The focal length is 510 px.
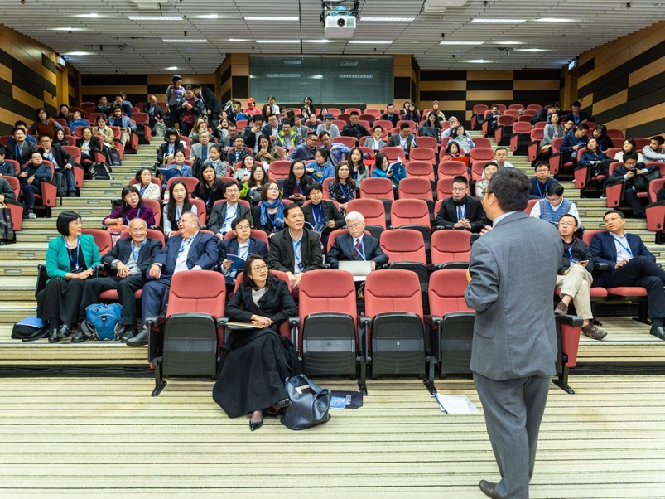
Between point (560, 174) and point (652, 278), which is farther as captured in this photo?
point (560, 174)

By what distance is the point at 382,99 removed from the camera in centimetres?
1278

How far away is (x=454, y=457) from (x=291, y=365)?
1.12 metres

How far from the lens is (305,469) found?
240cm

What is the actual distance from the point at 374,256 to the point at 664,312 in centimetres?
229

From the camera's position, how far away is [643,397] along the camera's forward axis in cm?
330

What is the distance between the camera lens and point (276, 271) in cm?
384

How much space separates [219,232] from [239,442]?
2544mm

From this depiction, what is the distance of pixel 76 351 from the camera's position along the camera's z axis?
11.9 feet

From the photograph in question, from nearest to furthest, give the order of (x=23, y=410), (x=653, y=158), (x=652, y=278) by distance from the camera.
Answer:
(x=23, y=410) → (x=652, y=278) → (x=653, y=158)

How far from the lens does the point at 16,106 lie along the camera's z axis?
10.1 meters

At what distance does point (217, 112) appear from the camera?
9916 millimetres

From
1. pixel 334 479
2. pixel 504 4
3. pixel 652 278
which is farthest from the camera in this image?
pixel 504 4

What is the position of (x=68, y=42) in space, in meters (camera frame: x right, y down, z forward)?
(-5.87, -4.59, 11.17)

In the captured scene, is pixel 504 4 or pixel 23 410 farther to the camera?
pixel 504 4

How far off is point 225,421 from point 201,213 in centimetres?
276

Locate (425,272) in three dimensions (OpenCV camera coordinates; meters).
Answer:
(0.76, 0.19, 4.22)

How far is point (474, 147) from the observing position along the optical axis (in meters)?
8.60

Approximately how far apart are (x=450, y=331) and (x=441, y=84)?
12148mm

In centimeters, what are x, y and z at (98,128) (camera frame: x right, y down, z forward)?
(-398, -206, 854)

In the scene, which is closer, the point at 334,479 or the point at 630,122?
the point at 334,479

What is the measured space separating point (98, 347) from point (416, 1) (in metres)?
7.81

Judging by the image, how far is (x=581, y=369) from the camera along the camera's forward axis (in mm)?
3701
